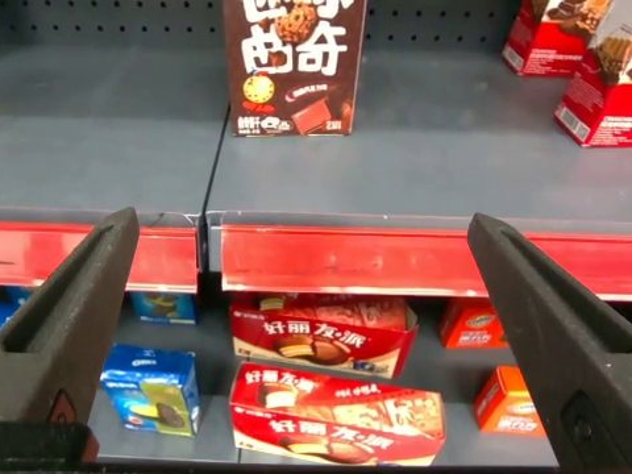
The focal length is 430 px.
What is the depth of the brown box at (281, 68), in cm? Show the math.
Real size ≈ 9.4 cm
Opposite edges: (229, 68), (357, 68)
Size in pixels = 357 - 229 = 128 px
Distance from the camera = focal length × real size / size in pixels = 430 × 9.4 / 128 = 31.6 cm
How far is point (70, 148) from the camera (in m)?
0.327
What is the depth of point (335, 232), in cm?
27.0
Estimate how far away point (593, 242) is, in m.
0.261
